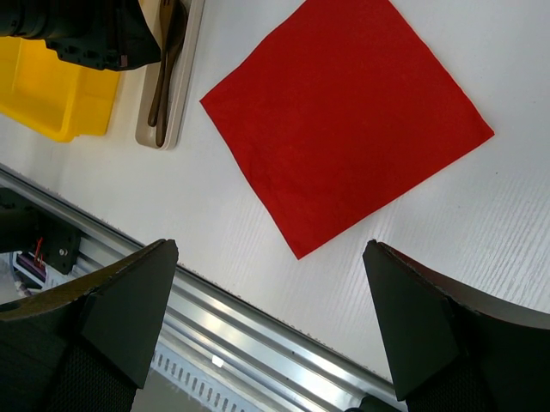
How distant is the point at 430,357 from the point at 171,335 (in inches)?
14.85

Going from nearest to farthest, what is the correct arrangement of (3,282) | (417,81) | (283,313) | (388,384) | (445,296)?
(445,296)
(417,81)
(388,384)
(283,313)
(3,282)

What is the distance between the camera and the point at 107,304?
0.292 ft

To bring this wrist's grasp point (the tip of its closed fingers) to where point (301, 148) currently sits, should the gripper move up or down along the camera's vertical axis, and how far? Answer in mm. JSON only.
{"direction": "up", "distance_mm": 73}

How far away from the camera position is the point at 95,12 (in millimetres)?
262

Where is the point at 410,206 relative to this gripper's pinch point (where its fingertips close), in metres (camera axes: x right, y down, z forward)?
(0.116, -0.017, 0.135)

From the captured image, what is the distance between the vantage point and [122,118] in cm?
42.3

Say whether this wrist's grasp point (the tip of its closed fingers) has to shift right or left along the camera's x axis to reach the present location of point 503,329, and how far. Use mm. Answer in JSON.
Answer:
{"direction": "right", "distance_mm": 44}

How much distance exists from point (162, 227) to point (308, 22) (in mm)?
274

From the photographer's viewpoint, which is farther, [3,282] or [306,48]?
[3,282]

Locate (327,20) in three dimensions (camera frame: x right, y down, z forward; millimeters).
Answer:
(47, -170, 305)

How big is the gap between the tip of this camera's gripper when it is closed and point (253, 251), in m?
0.206

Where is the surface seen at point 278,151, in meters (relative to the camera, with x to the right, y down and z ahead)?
(0.002, -0.053, 0.331)

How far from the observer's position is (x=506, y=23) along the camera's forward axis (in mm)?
250

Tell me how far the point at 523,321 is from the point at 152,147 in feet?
1.302

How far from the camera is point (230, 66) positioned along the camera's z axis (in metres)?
0.352

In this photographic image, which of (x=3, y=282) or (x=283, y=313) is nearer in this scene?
(x=283, y=313)

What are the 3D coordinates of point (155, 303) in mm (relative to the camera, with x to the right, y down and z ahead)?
(-44, 36, 123)

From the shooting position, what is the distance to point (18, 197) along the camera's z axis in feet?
1.663

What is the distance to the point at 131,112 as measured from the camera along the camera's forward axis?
1.362 ft

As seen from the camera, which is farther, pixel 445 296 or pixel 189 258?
pixel 189 258

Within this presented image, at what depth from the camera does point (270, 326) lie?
34.9cm

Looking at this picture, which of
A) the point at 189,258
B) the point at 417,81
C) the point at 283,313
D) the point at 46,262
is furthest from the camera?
the point at 46,262

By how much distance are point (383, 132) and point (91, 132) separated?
0.347m

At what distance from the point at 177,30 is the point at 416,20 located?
0.796 ft

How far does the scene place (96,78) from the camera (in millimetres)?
390

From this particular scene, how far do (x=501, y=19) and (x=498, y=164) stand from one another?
0.109 metres
